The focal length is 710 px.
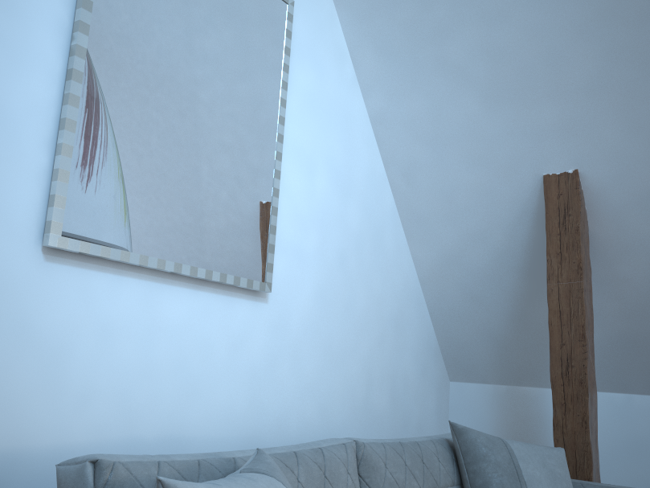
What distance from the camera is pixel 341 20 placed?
3.22 metres

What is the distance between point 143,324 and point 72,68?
779 mm

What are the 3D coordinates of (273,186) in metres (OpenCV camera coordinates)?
(-0.20, -0.22, 2.70)

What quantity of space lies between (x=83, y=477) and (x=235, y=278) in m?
1.24

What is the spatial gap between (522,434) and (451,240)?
1.11 metres

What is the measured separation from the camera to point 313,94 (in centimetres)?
302

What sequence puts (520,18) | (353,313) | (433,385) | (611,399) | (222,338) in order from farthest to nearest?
(433,385), (611,399), (353,313), (520,18), (222,338)

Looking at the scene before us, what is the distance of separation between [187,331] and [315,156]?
1027 mm

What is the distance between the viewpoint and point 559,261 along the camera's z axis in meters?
3.09

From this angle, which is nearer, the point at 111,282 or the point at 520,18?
the point at 111,282

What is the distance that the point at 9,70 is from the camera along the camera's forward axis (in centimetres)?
184

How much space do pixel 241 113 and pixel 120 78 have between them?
0.55 meters

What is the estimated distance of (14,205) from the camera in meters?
1.83

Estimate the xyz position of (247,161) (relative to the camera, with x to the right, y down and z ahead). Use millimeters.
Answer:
(-283, -301, 2578)

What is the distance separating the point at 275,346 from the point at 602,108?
1613 mm

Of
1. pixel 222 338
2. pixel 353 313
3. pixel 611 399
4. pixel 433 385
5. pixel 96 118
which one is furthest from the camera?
pixel 433 385

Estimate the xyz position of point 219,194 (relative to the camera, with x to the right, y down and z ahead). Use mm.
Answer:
(-363, -169, 2446)

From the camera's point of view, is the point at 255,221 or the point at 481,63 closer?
the point at 255,221

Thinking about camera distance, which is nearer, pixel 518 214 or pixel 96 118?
pixel 96 118

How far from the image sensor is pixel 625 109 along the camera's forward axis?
112 inches

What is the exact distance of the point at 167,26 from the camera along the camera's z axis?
227 cm

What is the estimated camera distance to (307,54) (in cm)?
299

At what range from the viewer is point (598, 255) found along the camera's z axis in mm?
3215
